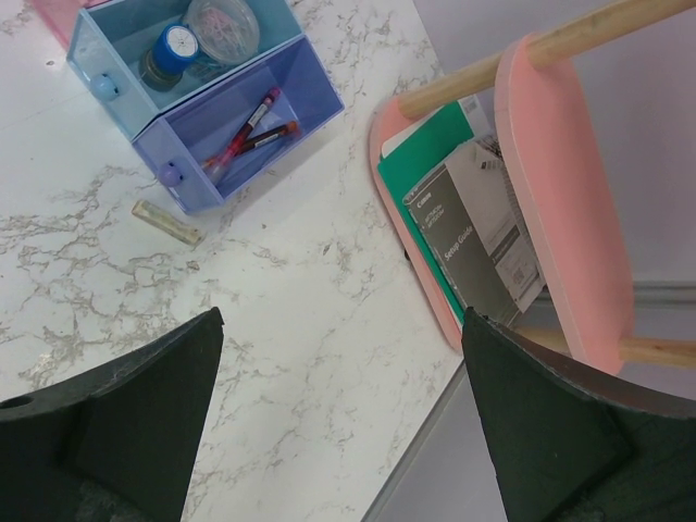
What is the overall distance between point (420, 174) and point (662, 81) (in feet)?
0.970

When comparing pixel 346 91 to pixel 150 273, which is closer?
pixel 150 273

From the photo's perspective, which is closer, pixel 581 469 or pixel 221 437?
pixel 581 469

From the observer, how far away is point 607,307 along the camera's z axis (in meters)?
0.486

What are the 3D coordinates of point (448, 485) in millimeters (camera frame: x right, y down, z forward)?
(136, 297, 559)

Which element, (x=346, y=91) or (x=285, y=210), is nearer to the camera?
(x=285, y=210)

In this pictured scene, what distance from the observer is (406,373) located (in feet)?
1.804

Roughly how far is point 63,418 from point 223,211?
0.350m

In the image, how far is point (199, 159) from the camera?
0.384 m

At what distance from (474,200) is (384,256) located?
0.507 feet

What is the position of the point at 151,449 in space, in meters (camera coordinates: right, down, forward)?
(-0.044, 0.043, 0.096)

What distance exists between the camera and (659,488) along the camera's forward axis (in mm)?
59

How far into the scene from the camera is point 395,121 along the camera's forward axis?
1.687ft

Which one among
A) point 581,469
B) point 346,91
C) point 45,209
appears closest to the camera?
point 581,469

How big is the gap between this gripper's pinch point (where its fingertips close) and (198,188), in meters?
0.226

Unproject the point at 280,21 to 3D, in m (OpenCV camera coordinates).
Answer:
(-0.060, -0.219, 0.384)

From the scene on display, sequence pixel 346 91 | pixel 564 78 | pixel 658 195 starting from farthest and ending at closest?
pixel 658 195 > pixel 346 91 > pixel 564 78

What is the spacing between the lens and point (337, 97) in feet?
1.321

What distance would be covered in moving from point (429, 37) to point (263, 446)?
578mm

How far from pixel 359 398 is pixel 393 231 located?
8.28 inches

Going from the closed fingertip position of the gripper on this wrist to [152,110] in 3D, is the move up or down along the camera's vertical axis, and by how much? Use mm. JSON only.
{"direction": "up", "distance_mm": 126}

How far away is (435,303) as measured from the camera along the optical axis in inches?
22.12

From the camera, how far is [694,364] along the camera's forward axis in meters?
0.454

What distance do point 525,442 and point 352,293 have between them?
403mm

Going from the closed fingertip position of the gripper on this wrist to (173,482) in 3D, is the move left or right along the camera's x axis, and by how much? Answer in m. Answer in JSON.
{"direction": "left", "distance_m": 0.042}

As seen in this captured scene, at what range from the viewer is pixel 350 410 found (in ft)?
1.605

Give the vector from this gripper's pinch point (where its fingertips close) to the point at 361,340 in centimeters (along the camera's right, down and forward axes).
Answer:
(2.0, 7.3, 35.5)
